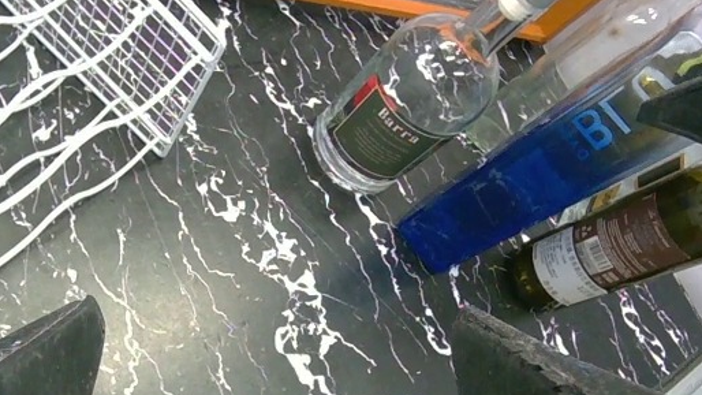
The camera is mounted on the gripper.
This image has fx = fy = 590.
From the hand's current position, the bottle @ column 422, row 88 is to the right.
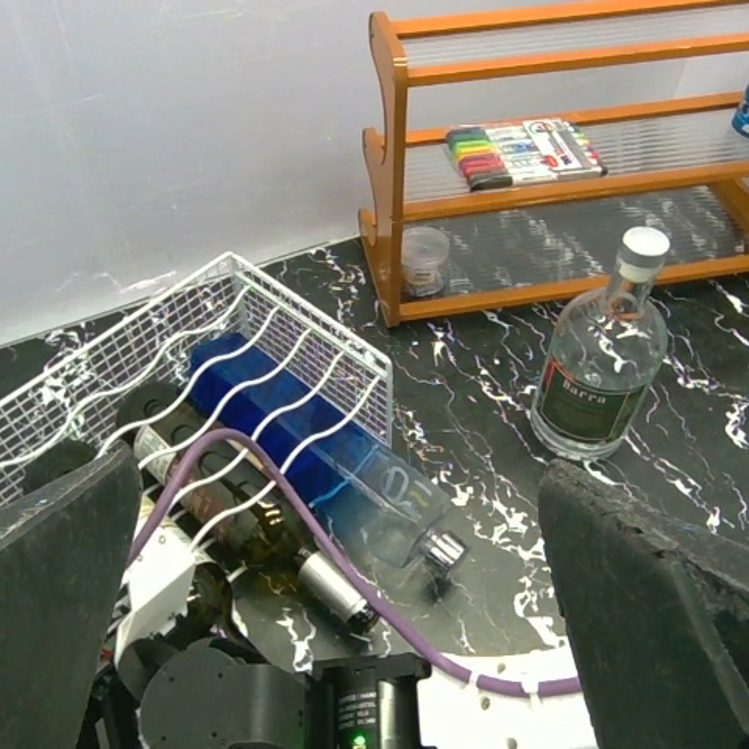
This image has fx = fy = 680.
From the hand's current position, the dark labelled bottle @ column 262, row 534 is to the left.
